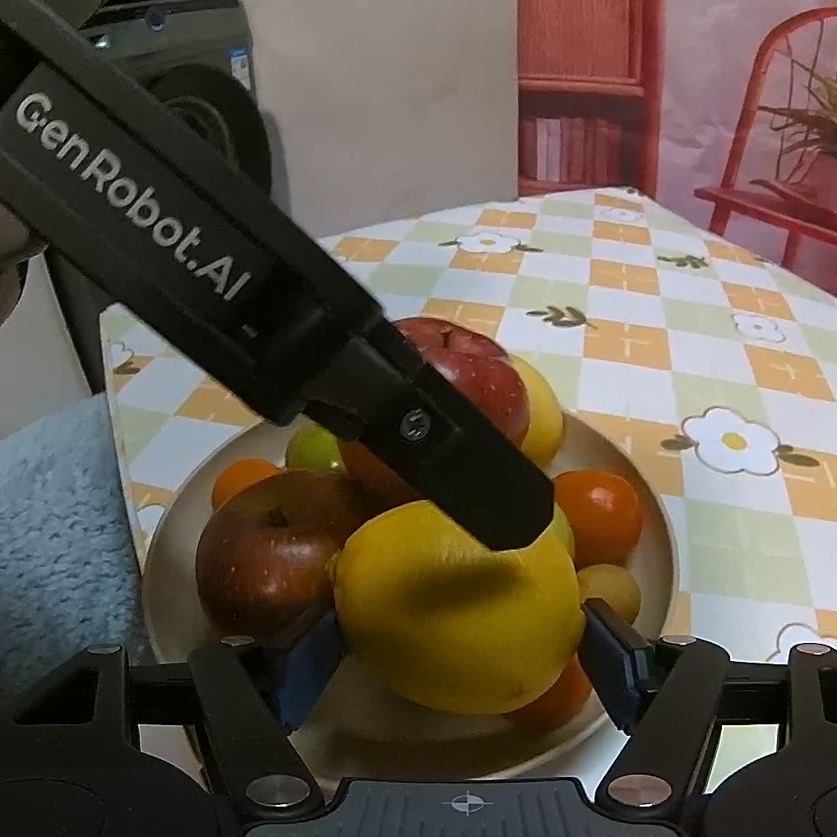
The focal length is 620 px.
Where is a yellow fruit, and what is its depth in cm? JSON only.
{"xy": [463, 629], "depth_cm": 11.8}
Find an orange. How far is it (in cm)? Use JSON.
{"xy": [604, 510], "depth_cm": 21.4}
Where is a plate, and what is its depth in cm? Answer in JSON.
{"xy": [363, 732], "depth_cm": 18.1}
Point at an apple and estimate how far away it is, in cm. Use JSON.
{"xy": [266, 547], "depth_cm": 18.0}
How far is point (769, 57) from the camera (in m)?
0.635
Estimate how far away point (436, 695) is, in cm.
12.4
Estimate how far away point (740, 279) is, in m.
0.464
